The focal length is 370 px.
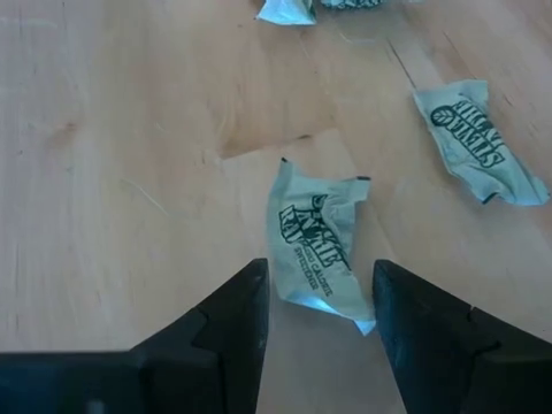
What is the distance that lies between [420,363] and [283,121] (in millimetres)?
92

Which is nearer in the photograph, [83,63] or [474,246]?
[474,246]

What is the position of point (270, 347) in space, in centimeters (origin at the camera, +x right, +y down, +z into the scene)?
(-0.1, 3.9, 10.4)

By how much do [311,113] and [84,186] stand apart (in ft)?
0.276

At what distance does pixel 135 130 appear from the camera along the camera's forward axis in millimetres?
140

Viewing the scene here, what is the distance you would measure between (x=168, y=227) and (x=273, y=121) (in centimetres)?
5.3

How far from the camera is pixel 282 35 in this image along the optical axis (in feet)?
0.508

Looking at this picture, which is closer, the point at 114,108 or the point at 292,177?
the point at 292,177

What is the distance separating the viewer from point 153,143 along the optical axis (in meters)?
0.137

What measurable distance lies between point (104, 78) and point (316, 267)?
0.117 meters

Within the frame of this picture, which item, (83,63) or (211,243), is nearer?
(211,243)

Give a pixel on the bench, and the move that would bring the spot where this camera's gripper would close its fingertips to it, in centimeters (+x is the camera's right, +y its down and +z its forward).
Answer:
(90, 173), offset (-7.9, -3.2, 2.5)

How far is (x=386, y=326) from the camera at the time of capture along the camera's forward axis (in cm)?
9.3

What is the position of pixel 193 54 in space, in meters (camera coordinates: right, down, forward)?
(-0.034, -0.063, 0.154)

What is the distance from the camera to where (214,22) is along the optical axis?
162mm

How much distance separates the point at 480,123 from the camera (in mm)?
117

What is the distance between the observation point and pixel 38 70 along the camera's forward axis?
0.157 m

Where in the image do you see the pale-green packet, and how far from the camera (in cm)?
(317, 239), 11.0 cm

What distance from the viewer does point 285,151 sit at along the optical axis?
13.1cm
